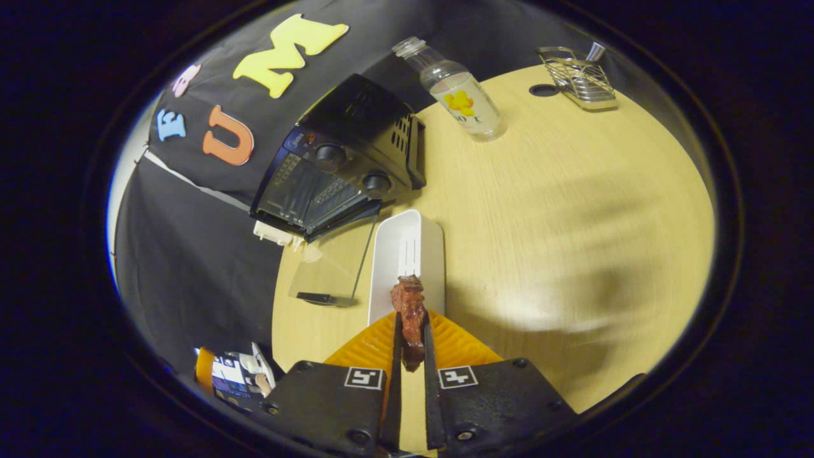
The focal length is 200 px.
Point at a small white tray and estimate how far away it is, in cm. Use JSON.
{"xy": [408, 245], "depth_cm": 23.9}
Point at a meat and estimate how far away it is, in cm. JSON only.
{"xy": [411, 317], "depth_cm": 11.5}
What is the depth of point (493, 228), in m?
0.19
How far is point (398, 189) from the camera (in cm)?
24.7
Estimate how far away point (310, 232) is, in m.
0.43
